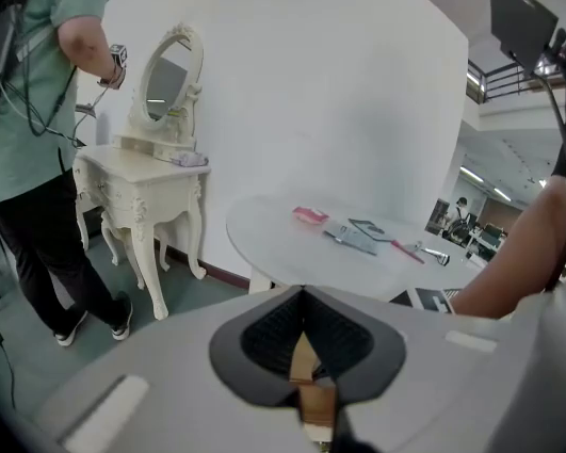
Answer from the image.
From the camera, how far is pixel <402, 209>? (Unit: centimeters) 70.0 cm
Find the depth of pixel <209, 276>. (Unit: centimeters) 115.5 cm
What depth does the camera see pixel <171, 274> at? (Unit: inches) 41.8 in
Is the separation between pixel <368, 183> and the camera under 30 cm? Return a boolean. false
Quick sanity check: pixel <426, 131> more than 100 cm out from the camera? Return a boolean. false
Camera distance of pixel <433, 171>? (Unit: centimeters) 58.7 cm
